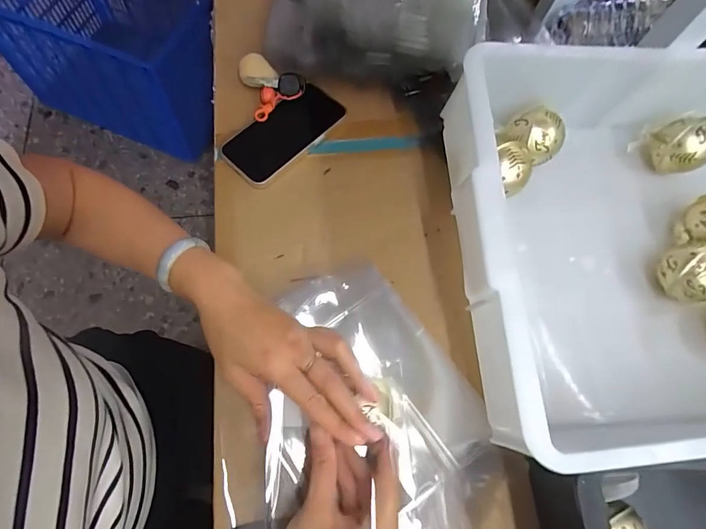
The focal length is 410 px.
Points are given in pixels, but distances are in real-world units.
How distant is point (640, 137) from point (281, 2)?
434 mm

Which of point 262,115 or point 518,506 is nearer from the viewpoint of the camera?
point 518,506

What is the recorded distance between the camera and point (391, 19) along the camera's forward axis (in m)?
0.398

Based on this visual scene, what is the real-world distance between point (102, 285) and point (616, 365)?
1214mm

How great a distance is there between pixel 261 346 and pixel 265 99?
0.304 metres

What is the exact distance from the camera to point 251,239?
42.5cm

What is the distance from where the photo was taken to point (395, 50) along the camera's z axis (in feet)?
1.348

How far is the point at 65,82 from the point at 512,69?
1328mm

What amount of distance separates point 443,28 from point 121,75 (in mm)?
949

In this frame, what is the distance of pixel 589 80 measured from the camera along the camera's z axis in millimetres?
417

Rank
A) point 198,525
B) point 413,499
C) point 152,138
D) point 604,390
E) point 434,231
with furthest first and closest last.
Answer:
point 152,138 > point 198,525 > point 434,231 > point 604,390 > point 413,499

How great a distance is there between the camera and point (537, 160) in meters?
0.442

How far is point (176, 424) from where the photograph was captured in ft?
1.915

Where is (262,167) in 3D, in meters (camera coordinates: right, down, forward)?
(-0.102, -0.107, 0.445)

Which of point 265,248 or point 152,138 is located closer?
point 265,248

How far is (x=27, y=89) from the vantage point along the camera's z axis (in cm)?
132.7

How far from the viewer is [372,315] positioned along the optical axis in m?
0.403

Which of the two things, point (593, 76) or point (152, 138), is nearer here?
point (593, 76)

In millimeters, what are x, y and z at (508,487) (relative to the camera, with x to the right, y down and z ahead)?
(131, 190, 368)

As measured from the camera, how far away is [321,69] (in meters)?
0.472

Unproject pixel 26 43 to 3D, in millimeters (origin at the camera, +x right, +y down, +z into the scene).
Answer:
(-922, -626, 1056)

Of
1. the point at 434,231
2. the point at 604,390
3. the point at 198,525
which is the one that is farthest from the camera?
the point at 198,525

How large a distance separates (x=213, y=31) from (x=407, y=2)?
0.283 meters
